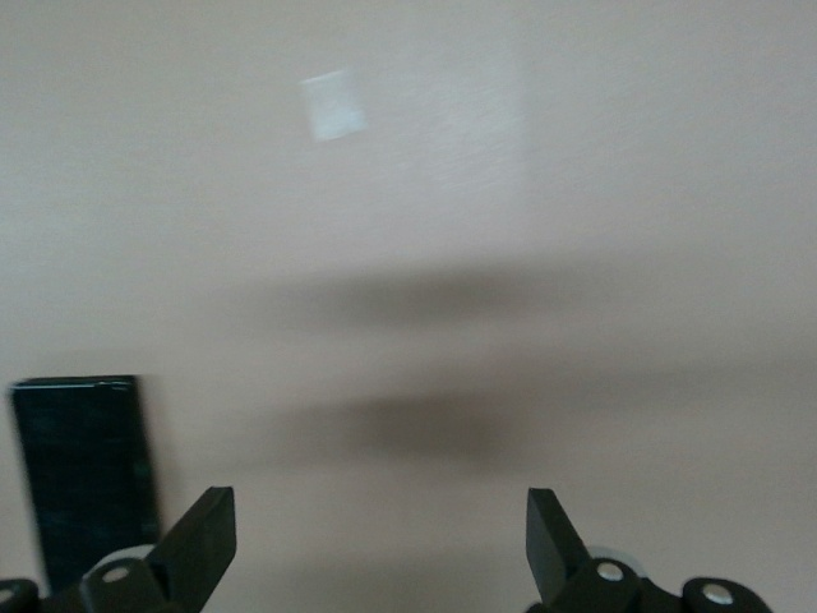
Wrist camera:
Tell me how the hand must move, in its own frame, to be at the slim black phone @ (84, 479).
Left 7.0 inches, down 1.8 inches, forward 4.5 inches.

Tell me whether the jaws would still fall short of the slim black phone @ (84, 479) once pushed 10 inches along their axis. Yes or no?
No.

